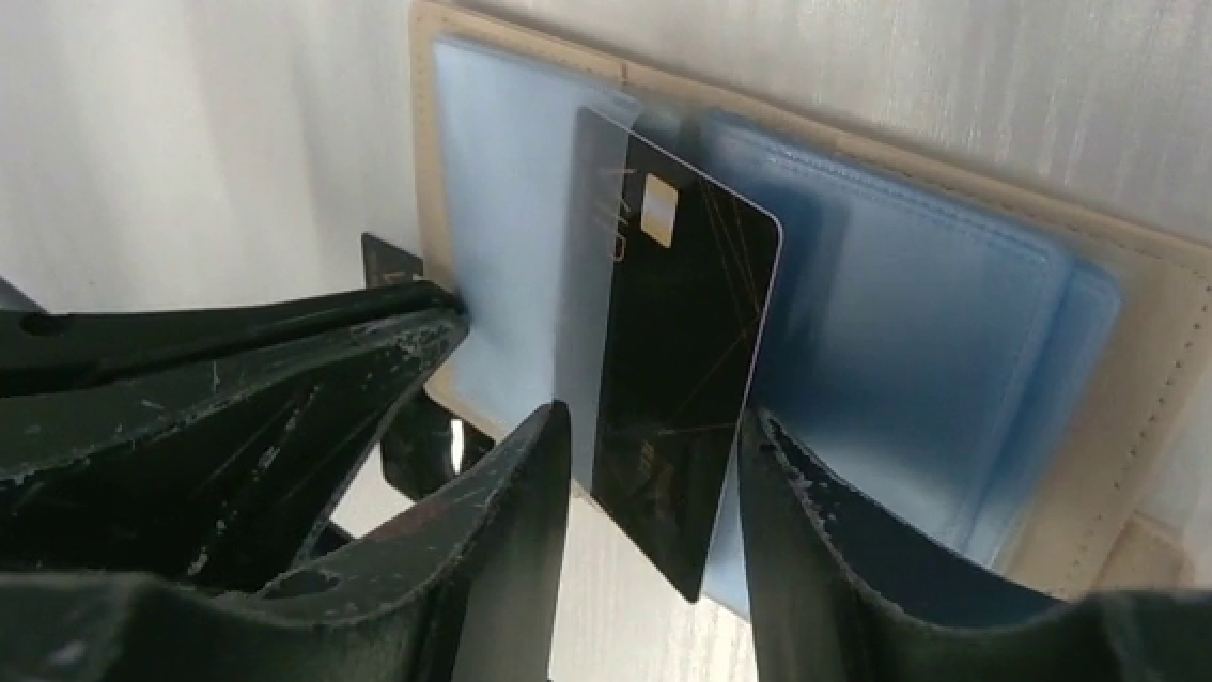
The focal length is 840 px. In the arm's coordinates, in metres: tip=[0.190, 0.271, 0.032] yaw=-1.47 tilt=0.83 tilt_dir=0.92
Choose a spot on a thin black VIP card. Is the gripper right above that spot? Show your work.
Thin black VIP card: pixel (687, 251)
Spot straight below the gripper: (686, 401)
Gap right in the picture ≈ 0.000 m
Gap up in the picture ≈ 0.029 m
Picture right, in the arm's axes = (cos(yaw), sin(yaw)) = (cos(-1.47), sin(-1.47)) = (0.101, -0.995)
Picture up, in the arm's axes = (-sin(yaw), cos(yaw)) = (0.995, 0.101)
Move = gap right × picture right + gap up × picture up = 0.000 × (0.101, -0.995) + 0.029 × (0.995, 0.101) = (0.029, 0.003) m
New position = tip + move = (0.190, 0.271) + (0.029, 0.003) = (0.219, 0.274) m
Length of the move = √(0.029² + 0.003²) = 0.029 m
Lined up (within 0.02 m)? 0.029 ≥ 0.02, so no
